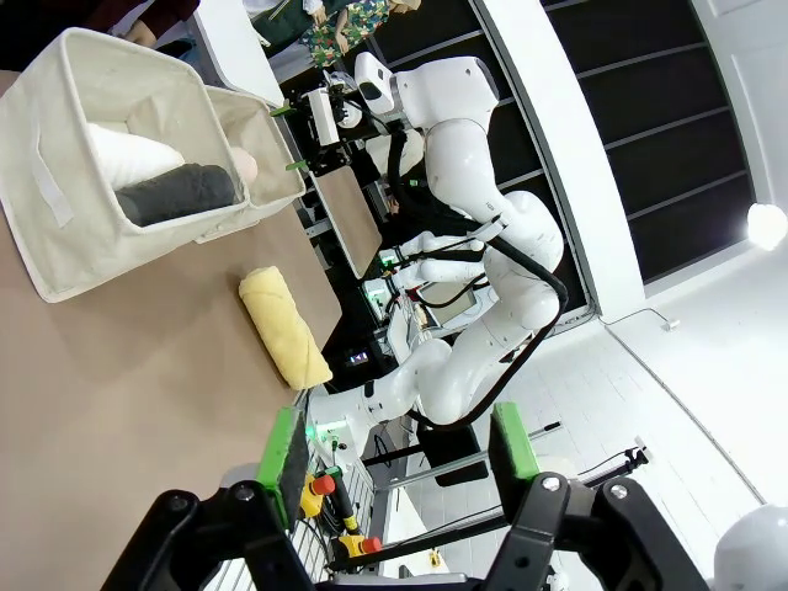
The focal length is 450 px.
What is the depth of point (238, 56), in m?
1.152
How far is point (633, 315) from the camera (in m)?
4.214
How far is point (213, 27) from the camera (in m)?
1.022
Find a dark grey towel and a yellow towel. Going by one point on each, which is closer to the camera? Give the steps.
Dark grey towel: at (190, 190), depth ~ 46.2 cm
Yellow towel: at (269, 302), depth ~ 70.0 cm
Compare the depths: 46.2 < 70.0
Closer: dark grey towel
